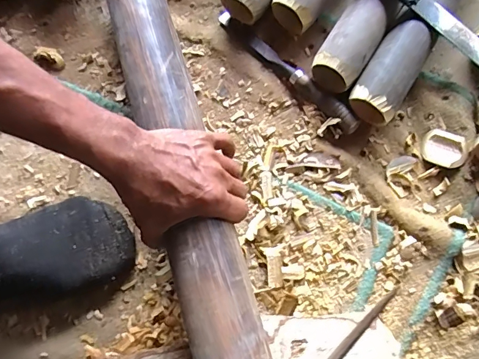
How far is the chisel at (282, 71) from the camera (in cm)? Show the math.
Edge pixels: (218, 18), (356, 130)
Actual size ≈ 23.9 cm
Size in the image = √((356 - 218)² + (130 - 18)²) = 178 px
Focal length ≈ 410 px
Distance from the camera = focal length × actual size / size in the image = 410 × 23.9 / 178 = 55.1 cm
